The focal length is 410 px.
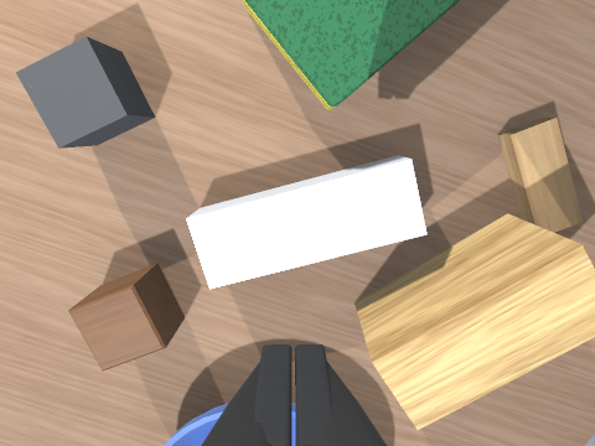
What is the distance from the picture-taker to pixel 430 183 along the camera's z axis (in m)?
0.208

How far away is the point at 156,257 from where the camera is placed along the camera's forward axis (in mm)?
219

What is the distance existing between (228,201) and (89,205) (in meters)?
0.073

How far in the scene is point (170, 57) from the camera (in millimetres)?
196

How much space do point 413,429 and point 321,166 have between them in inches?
6.44

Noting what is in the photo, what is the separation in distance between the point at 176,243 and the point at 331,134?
0.099 metres

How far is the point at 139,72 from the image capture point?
198mm

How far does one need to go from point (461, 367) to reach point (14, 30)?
0.828 ft

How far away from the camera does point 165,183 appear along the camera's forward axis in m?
0.210

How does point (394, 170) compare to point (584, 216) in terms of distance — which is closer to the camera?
point (394, 170)

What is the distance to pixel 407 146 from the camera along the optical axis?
0.204 metres

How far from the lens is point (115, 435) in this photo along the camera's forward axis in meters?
0.244

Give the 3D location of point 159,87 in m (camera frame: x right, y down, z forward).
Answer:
(-0.067, -0.066, 0.199)

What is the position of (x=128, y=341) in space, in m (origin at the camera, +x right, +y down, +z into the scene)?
(-0.079, 0.056, 0.192)

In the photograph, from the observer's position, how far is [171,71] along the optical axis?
198mm
